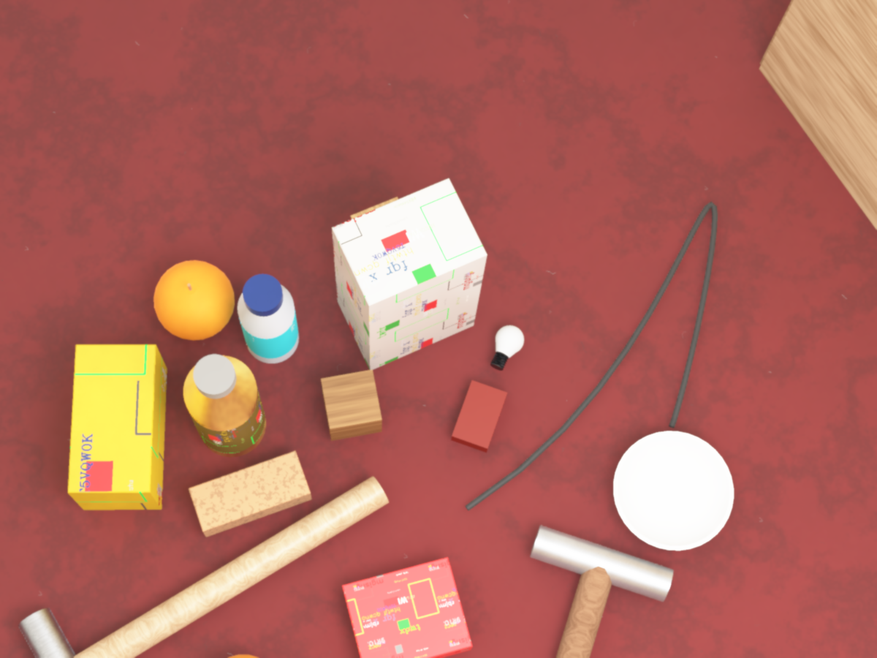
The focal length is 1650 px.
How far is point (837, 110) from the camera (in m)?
1.358
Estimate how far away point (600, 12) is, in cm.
145.7
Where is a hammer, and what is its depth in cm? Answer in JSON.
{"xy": [595, 583], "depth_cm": 128.5}
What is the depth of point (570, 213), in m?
1.401
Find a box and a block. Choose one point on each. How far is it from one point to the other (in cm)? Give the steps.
Box: pixel (408, 613), depth ~ 127.2 cm
Block: pixel (479, 416), depth ~ 133.1 cm
Gap in the image plane ~ 15.9 cm
Depth gap = 133.1 - 127.2 = 5.9 cm
Total distance = sqrt(gap in the image plane**2 + depth gap**2) = sqrt(15.9**2 + 5.9**2) = 17.0 cm
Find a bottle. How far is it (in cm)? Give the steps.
Position in the image: (225, 405)
Edges: (191, 417), (258, 392)
Size in pixels = sqrt((258 - 191)**2 + (417 - 392)**2) = 72 px
Physical size ~ 5.2 cm
Distance = focal length * physical size / size in pixels = 1650 * 5.2 / 72 = 119.2 cm
